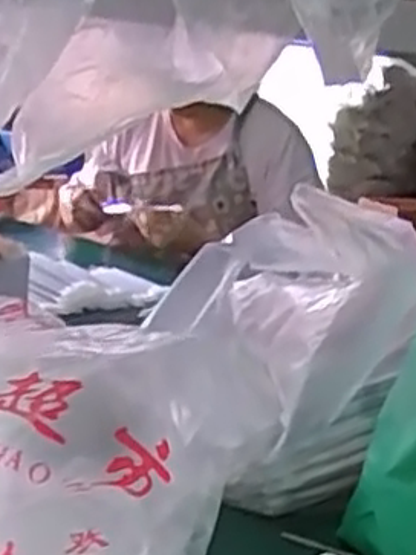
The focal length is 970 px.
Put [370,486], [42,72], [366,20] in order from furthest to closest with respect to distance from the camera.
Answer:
[370,486], [42,72], [366,20]

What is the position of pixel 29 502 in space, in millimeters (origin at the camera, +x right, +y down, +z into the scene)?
(-92, 116, 506)

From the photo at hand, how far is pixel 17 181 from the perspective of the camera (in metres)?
0.652

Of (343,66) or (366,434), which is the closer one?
(343,66)

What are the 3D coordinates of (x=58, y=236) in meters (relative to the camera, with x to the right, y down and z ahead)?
(-0.281, -0.077, 1.864)

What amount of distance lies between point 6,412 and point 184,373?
4.33 inches

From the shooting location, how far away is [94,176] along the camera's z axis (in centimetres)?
190.3

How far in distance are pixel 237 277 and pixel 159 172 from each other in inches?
36.83

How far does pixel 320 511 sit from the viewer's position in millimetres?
818

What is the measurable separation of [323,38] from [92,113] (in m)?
0.223

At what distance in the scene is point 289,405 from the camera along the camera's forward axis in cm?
77.8

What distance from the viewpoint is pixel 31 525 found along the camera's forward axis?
0.505 meters

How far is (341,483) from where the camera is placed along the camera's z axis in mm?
823

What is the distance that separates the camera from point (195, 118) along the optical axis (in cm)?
176.2

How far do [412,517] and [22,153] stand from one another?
37.3cm

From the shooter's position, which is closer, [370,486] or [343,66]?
[343,66]

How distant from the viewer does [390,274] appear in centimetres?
87.2

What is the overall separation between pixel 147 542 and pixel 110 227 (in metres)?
1.314

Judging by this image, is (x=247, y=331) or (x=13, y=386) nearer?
(x=13, y=386)

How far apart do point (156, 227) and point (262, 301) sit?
0.769 meters

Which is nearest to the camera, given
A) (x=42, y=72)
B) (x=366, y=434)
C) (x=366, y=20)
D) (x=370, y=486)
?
(x=366, y=20)

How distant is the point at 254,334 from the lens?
2.787ft

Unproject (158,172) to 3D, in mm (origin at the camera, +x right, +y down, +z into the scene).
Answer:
(-91, -195, 1816)
